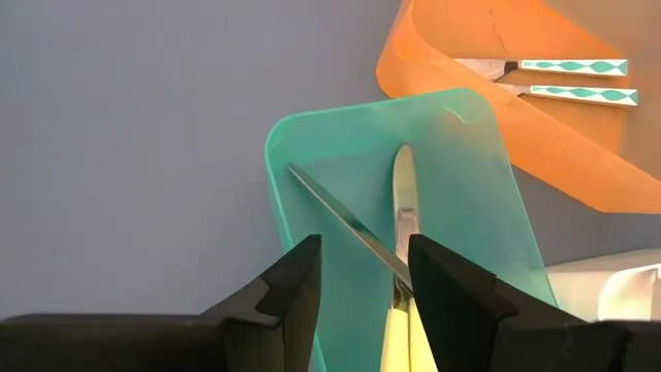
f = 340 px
1. How far back from the lens is the surface at column 223, row 343? Use a full sentence.
The picture puts the surface at column 223, row 343 at a depth of 3.6 centimeters.
2. How far back from the lens is the surface at column 155, row 156? Use a full sentence.
The picture puts the surface at column 155, row 156 at a depth of 19.5 centimeters.
3. How far back from the lens is the green tray at column 466, row 207? Use a full sentence.
The picture puts the green tray at column 466, row 207 at a depth of 20.7 centimeters.
4. How far back from the lens is the metal blade at column 333, row 208? Use a full sentence.
The picture puts the metal blade at column 333, row 208 at a depth of 19.9 centimeters.
5. How far back from the lens is the surface at column 166, row 157? Use a full sentence.
The picture puts the surface at column 166, row 157 at a depth of 19.6 centimeters.
6. How far back from the lens is the surface at column 159, row 245? Use a full sentence.
The picture puts the surface at column 159, row 245 at a depth of 18.7 centimeters.
7. Estimate the camera's range to the surface at column 428, row 245. Use a full sentence.
Looking through the camera, the surface at column 428, row 245 is about 9.6 centimeters away.
